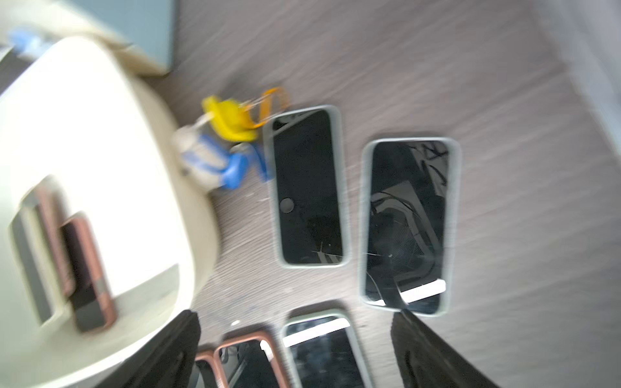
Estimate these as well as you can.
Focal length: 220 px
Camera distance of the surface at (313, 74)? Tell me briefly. Estimated at 8.7 in.
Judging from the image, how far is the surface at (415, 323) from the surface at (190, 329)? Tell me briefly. Close to 3.5 in.
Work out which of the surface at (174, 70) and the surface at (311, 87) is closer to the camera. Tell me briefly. The surface at (311, 87) is closest.
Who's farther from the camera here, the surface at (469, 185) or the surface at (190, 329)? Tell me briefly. The surface at (469, 185) is the farther one.
